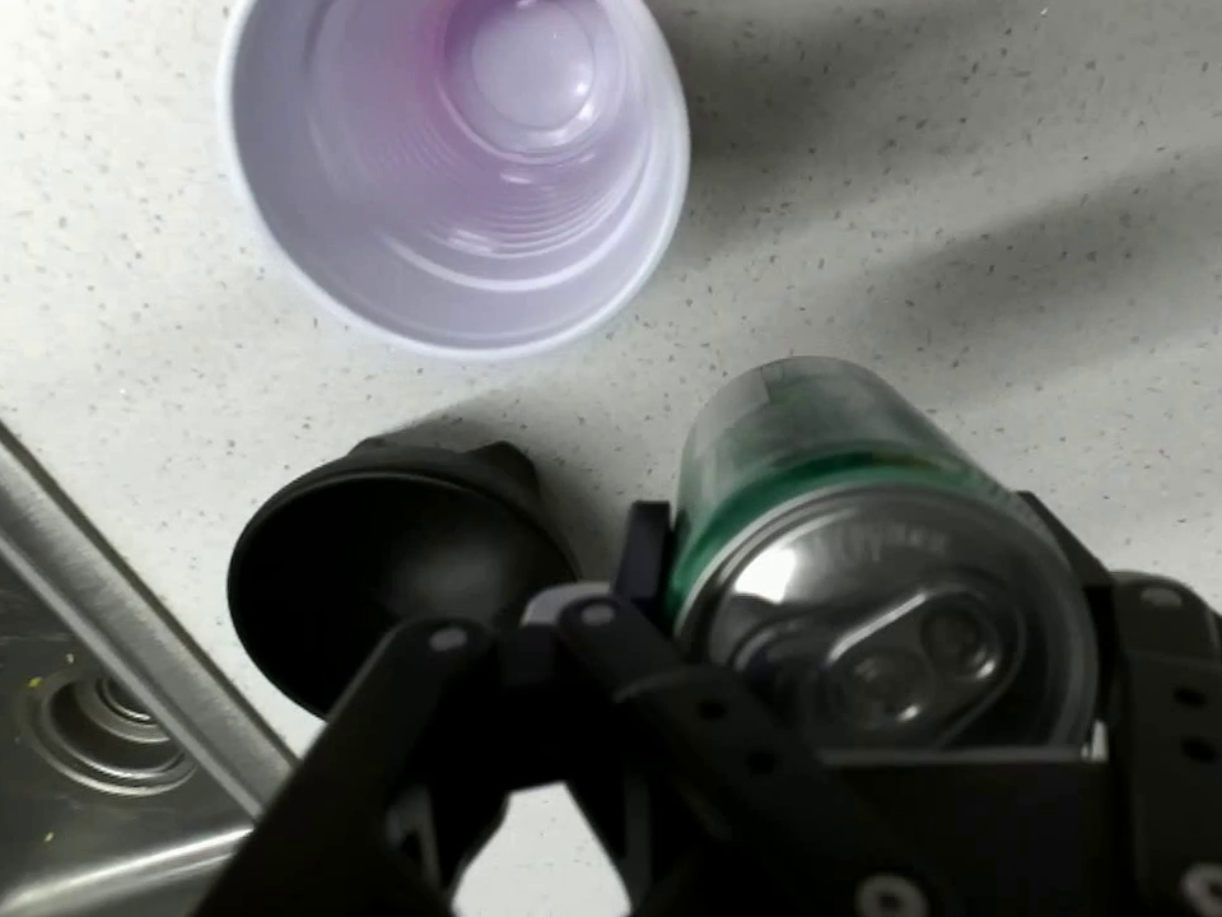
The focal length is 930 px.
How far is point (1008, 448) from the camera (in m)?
0.354
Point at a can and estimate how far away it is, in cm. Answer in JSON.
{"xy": [873, 587], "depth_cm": 12.1}
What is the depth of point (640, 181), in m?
0.231
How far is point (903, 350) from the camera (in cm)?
33.4
